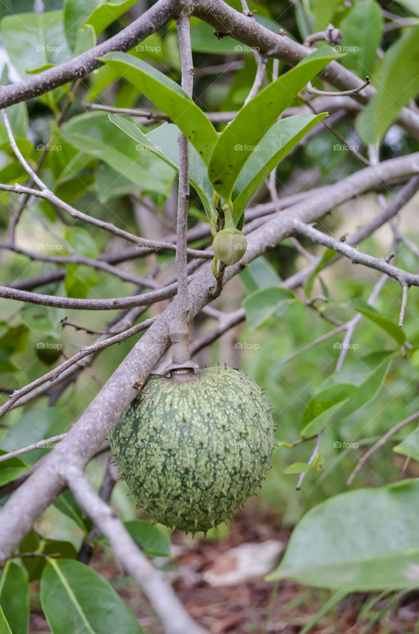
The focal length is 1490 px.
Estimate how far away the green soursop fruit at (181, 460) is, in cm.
86.3
